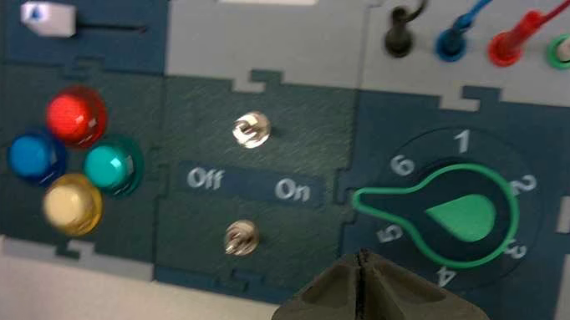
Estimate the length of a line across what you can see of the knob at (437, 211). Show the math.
Physical size ≈ 3.8 cm
Endpoints: (428, 176), (452, 267)
Size in the image = sqrt((452 - 428)^2 + (267 - 176)^2) = 94 px
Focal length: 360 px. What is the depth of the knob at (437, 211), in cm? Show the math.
Depth = focal length * physical size / size in the image = 360 * 3.8 / 94 = 14.6 cm
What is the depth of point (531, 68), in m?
0.15
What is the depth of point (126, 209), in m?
0.19
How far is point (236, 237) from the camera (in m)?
0.17
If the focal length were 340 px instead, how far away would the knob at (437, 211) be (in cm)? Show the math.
Depth = focal length * physical size / size in the image = 340 * 3.8 / 94 = 13.7 cm
